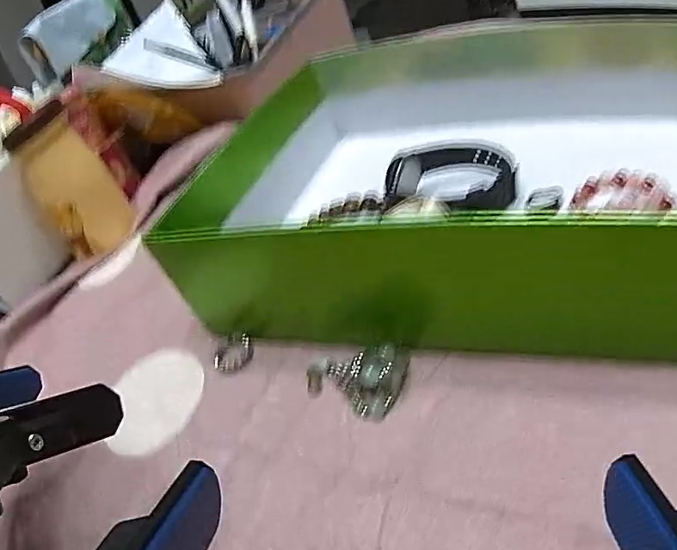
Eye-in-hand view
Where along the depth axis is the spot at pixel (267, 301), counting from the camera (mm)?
From the viewpoint of this photo, the spot at pixel (267, 301) is 244 mm away.
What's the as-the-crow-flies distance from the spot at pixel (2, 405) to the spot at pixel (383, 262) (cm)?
Between the spot at pixel (2, 405) and the spot at pixel (383, 262), the distance is 20.0 cm.
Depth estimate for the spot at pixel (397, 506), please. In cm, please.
The spot at pixel (397, 506) is at a depth of 18.1 cm.
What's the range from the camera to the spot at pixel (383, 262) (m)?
The z-distance from the camera to the spot at pixel (383, 262) is 0.196 m.
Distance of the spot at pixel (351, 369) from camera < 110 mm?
nope
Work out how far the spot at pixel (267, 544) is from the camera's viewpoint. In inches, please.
Looking through the camera, the spot at pixel (267, 544) is about 7.4 in away.
